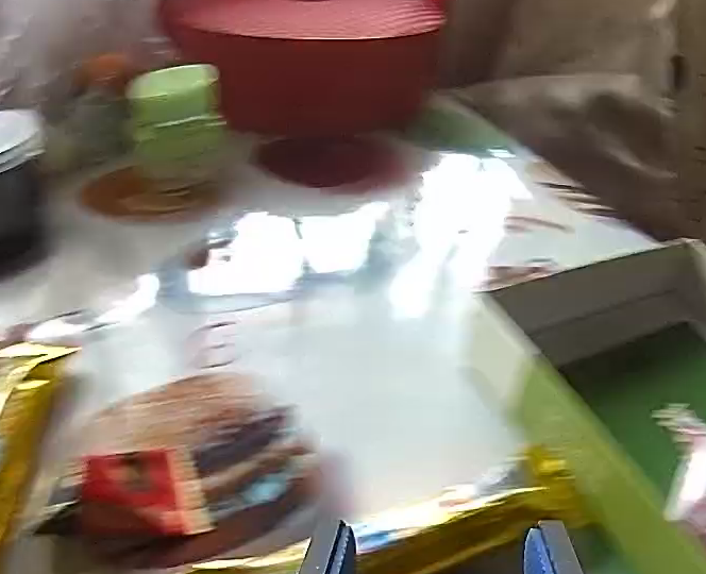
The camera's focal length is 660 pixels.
Query: For this image, determine the depth of point (678, 410).
Result: roughly 10.5 inches
Query: For this image, determine the depth of point (589, 388).
Result: roughly 10.8 inches
Query: For this image, determine the depth of point (174, 468).
Result: roughly 9.1 inches
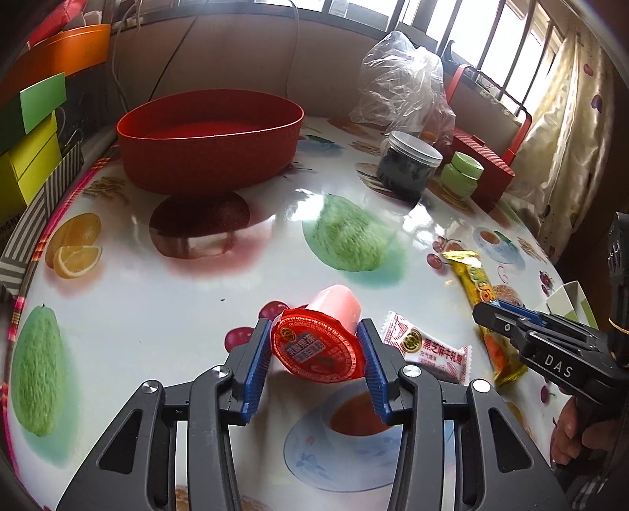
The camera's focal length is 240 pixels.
Query: For this image, determine the depth of point (446, 87).
Result: roughly 12.0 inches
Query: For this image, determine the depth of point (347, 266).
Result: roughly 6.9 inches
Query: For this image, determine the depth of point (163, 375).
Result: roughly 3.9 inches
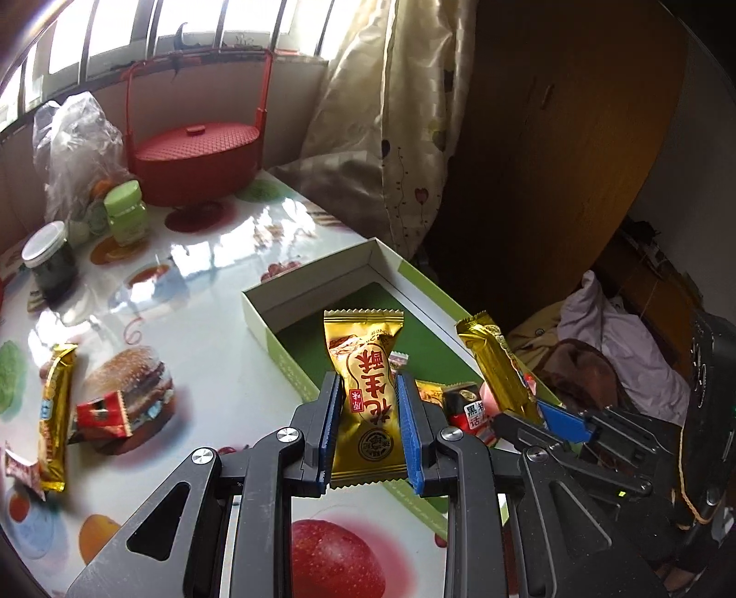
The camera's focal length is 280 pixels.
Query: For this image, determine the depth of point (168, 298).
Result: roughly 8.5 inches
Query: For this image, determine the depth of point (231, 154).
Result: roughly 12.4 inches
Query: For this image, determine the depth of point (449, 397).
Result: roughly 7.7 inches
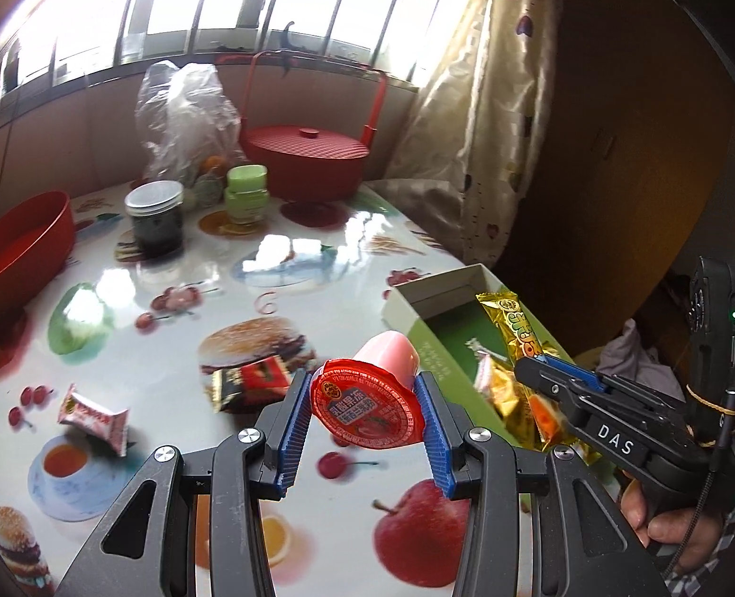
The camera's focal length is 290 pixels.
Query: For this image, determine the depth of point (537, 135).
Result: roughly 21.2 inches
Query: For this image, determine the depth of point (455, 142).
Result: roughly 26.4 inches
Query: For this image, determine the depth of point (284, 148).
Result: roughly 14.5 inches
